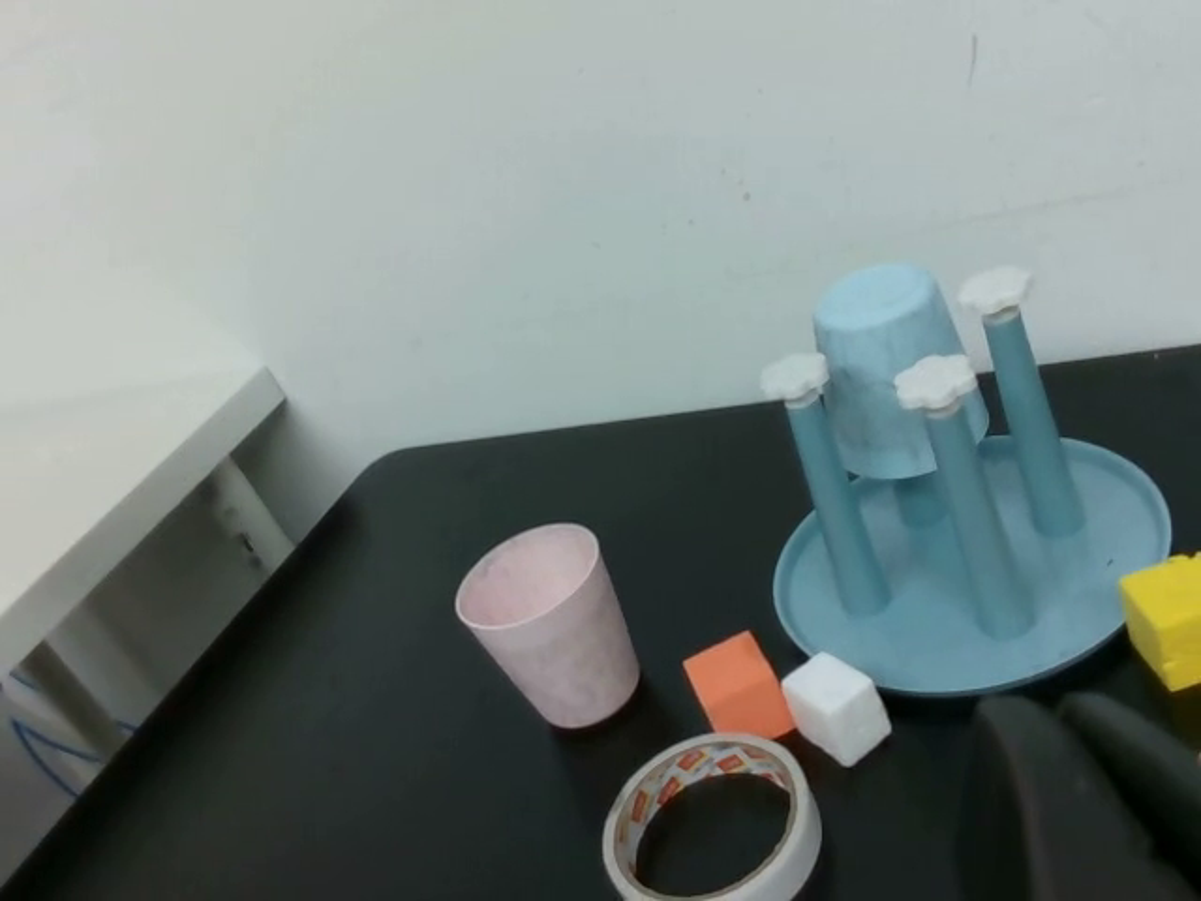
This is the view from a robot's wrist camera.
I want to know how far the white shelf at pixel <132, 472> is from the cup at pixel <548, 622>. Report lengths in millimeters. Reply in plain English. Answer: The 3D distance between the white shelf at pixel <132, 472> and the cup at pixel <548, 622> comes to 534 mm.
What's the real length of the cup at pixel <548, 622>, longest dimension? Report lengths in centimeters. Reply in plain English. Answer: The longest side of the cup at pixel <548, 622> is approximately 9.9 cm.
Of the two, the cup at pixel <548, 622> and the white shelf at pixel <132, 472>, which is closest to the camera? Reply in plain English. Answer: Between the white shelf at pixel <132, 472> and the cup at pixel <548, 622>, the nearer to the camera turns out to be the cup.
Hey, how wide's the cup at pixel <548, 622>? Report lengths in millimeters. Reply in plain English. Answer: The cup at pixel <548, 622> has a width of 65 mm.
